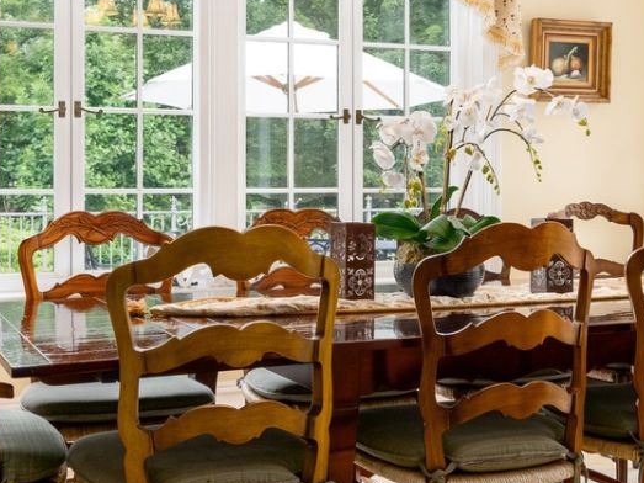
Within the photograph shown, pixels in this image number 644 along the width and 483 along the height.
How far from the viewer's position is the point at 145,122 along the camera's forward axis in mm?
4765

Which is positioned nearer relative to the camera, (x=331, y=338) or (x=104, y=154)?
(x=331, y=338)

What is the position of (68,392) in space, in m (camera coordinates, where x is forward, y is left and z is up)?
(3.12, 0.70, -0.42)

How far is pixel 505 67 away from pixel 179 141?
5.17 ft

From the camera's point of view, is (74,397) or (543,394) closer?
(543,394)

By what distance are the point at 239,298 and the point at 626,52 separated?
3.23 metres

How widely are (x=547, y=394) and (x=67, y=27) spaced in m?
2.97

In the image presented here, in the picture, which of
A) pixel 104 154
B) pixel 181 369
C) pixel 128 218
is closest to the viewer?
pixel 181 369

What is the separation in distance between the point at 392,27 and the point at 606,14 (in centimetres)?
114

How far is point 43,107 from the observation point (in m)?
4.61

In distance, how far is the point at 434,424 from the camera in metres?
2.38

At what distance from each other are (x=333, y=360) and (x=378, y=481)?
6.33ft

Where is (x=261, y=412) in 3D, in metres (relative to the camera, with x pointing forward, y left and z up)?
(2.22, 0.12, -0.34)

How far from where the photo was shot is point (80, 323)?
274cm

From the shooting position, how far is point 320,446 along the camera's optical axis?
229cm

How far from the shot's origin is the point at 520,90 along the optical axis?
2748 millimetres

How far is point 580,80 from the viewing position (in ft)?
17.4

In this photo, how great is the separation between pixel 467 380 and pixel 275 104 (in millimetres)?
2144

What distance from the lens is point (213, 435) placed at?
2243 millimetres

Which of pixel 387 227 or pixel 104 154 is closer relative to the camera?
pixel 387 227

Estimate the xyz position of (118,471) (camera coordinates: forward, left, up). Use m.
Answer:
(2.28, 0.41, -0.46)

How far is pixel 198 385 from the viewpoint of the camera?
10.6 feet

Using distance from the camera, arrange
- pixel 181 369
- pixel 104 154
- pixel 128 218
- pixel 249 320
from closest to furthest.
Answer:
1. pixel 181 369
2. pixel 249 320
3. pixel 128 218
4. pixel 104 154
